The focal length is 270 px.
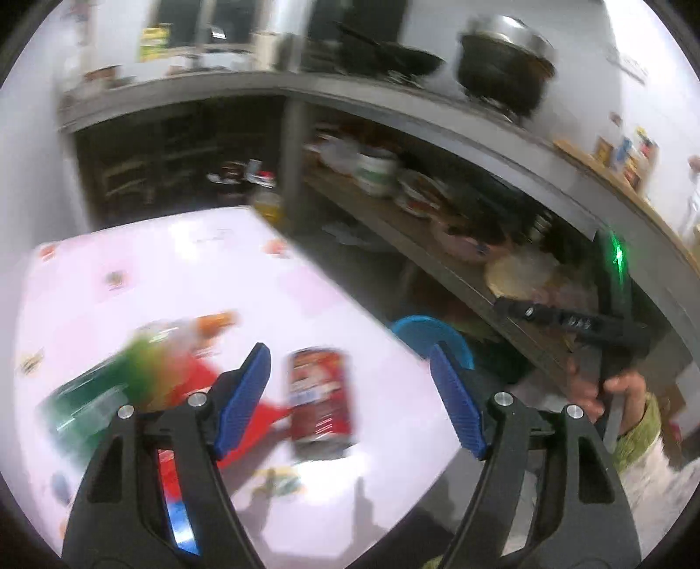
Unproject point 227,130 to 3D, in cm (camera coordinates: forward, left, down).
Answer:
(119.9, 68.6, -81.0)

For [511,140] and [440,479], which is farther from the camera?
[440,479]

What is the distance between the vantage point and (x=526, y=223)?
835mm

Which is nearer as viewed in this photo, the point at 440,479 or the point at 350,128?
the point at 440,479

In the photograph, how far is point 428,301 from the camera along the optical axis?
1.111 metres

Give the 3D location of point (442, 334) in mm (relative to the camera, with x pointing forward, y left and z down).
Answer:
(777, -272, 170)

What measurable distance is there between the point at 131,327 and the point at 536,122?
1.123 metres

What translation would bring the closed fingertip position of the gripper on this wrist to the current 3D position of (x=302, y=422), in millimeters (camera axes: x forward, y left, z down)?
(71, 42, 87)

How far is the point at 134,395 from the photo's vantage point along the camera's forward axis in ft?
0.449

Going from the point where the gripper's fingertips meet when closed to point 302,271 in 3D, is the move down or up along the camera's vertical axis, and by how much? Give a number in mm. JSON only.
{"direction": "up", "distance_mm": 46}

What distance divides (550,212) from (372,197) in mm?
665

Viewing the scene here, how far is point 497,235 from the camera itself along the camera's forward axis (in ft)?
2.421

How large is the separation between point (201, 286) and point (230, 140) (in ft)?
4.159

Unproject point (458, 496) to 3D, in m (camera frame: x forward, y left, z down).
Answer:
(0.552, -0.312, 0.642)

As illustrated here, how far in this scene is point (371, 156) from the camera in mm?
885

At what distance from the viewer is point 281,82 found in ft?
2.834

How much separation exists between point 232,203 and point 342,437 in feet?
4.058

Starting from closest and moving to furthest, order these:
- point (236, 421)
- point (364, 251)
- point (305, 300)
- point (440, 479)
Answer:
1. point (236, 421)
2. point (305, 300)
3. point (440, 479)
4. point (364, 251)

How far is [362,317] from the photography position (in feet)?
1.254

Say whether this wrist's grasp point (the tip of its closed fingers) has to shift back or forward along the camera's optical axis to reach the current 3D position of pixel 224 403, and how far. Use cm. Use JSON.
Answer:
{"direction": "back", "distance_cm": 5.3}

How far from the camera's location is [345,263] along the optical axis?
4.106ft

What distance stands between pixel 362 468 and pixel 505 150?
0.555 m

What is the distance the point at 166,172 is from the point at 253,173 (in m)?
0.597

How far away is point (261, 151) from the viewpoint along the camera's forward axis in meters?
1.443

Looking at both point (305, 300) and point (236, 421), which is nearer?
point (236, 421)

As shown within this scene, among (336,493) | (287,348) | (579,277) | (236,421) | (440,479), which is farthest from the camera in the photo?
(440,479)

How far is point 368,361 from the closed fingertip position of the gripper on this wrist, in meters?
0.211
